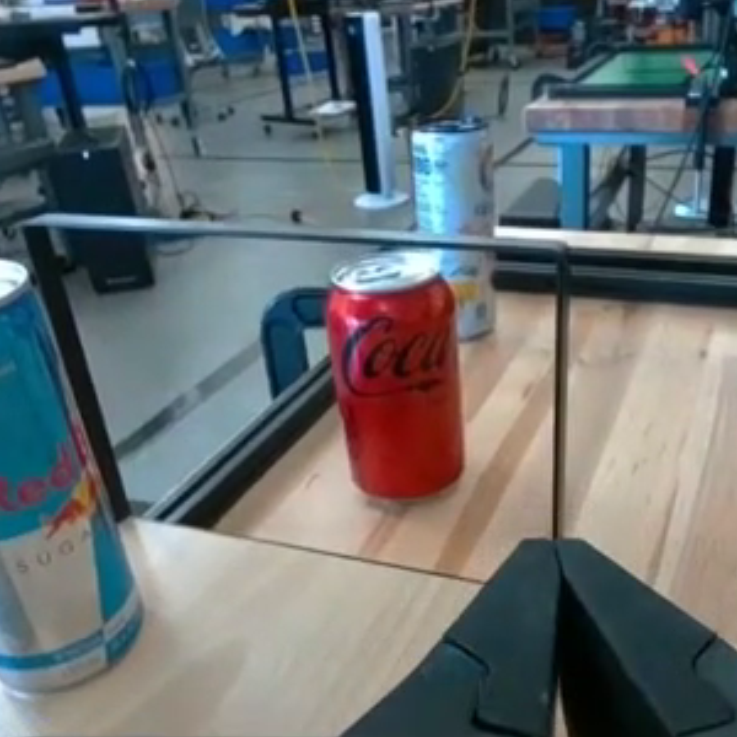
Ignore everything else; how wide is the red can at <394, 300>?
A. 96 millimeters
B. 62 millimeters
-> B
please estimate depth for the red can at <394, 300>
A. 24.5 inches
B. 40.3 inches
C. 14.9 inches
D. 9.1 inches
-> C
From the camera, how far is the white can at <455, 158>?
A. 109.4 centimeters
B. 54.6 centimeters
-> B
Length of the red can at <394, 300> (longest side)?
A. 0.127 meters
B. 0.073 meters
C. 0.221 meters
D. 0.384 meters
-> A
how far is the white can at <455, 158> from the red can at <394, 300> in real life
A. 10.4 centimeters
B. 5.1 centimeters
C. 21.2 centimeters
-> C
